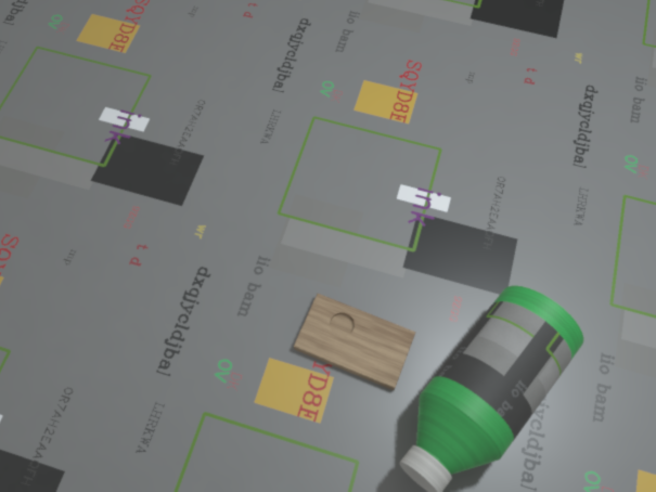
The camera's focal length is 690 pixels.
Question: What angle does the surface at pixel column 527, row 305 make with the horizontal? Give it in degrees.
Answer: 24°

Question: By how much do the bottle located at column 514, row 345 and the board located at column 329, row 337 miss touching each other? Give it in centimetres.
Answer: 2.2 cm

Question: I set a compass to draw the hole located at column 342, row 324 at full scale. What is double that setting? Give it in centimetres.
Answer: 1.8 cm

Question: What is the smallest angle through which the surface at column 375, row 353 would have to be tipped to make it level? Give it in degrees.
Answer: 0°

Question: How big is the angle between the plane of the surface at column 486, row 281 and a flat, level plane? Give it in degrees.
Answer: 0°

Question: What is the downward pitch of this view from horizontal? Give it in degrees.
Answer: 65°

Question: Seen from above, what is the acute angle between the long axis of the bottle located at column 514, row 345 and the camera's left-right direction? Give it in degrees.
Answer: 50°

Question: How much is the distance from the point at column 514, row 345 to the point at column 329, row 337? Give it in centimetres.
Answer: 12.7 cm

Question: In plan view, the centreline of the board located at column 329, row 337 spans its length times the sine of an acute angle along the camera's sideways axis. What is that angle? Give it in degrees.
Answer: 71°

